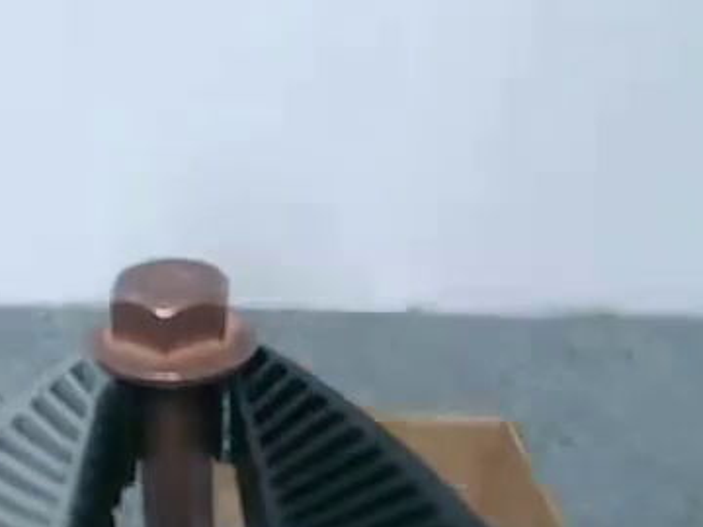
The camera depth at point 377,369 is 46.6 cm.
Measured from the camera, point 442,270 is 52.0 cm away.
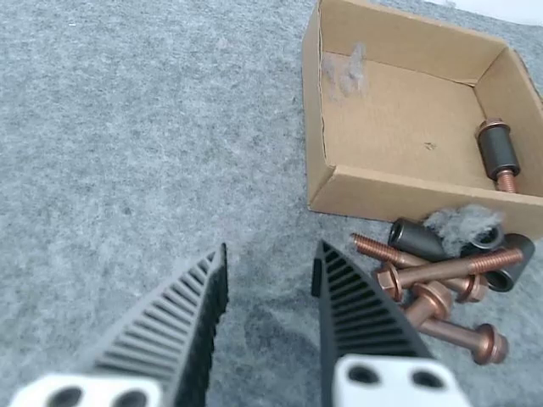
The camera depth at the box located at 399,191 is 18.9 cm.
Measured from the camera, point 536,181 is 24.8 cm away.
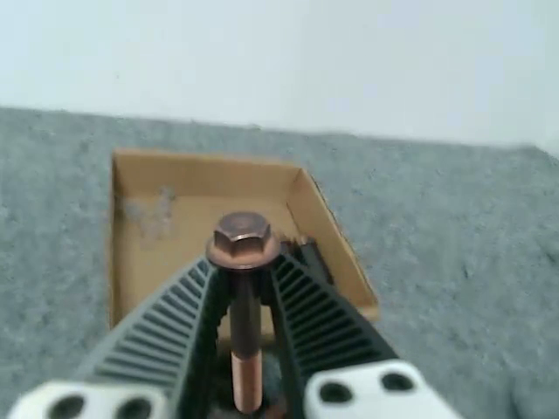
The camera depth at the copper bolt located at 245,340 is 13.1 cm.
Measured from the camera, point 289,47 is 38.4 cm away.
